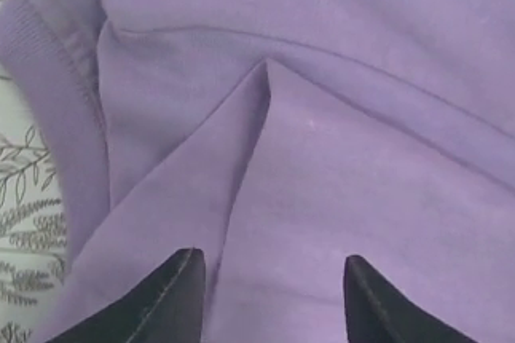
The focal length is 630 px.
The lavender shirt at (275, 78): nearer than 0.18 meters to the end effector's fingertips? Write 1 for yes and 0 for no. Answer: 1
